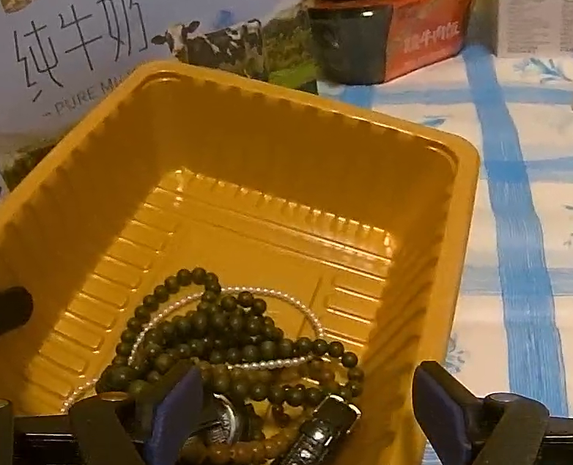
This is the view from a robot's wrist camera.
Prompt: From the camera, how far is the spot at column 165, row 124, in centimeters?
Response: 33.7 cm or so.

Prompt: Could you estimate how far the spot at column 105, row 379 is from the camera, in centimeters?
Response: 24.6 cm from the camera.

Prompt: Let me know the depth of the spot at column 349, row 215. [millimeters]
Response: The spot at column 349, row 215 sits about 331 mm away.

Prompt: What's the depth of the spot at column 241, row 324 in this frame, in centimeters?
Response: Roughly 26.2 cm from the viewpoint.

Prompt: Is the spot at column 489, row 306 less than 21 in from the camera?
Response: yes

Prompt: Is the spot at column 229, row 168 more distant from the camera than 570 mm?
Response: no

